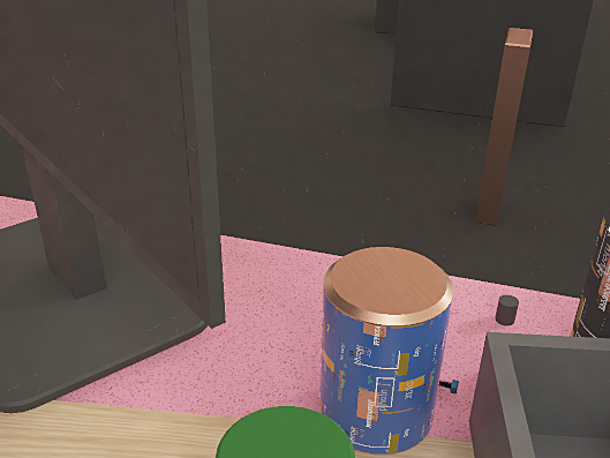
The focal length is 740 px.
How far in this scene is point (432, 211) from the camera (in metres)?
2.057

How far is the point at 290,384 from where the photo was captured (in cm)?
50.6

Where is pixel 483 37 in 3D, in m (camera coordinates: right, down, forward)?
(0.587, -0.627, 2.472)

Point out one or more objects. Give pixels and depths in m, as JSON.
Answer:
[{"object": "monitor", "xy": [98, 118], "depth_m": 0.371}, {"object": "can", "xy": [383, 346], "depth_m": 0.401}, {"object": "cap", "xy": [506, 310], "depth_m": 0.556}]

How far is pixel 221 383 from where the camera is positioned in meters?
0.506

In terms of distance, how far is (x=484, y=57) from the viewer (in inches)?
98.54

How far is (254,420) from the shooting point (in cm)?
33.6

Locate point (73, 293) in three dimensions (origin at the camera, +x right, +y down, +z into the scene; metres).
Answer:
(-0.177, 0.049, 0.565)

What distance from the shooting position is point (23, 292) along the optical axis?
0.571 metres

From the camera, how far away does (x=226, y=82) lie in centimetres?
285.6

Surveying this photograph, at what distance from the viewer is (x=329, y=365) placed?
0.434m

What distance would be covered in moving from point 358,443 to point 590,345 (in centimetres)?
14.9
